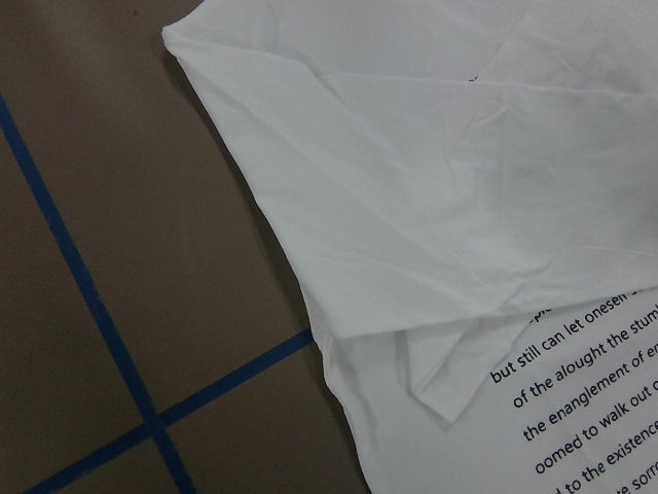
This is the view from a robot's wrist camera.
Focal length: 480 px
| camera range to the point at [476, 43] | 0.40 m |
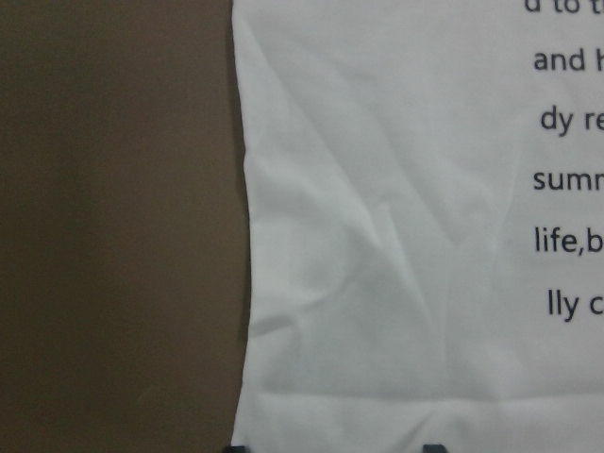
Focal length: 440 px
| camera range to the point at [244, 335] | 0.15 m |
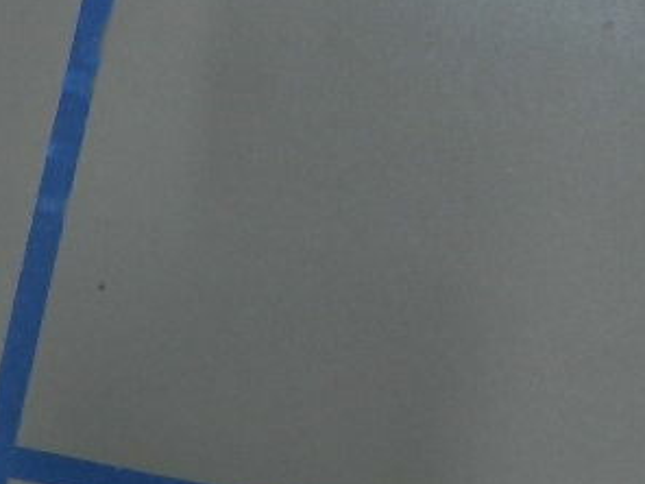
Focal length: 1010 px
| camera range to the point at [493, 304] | 0.30 m |
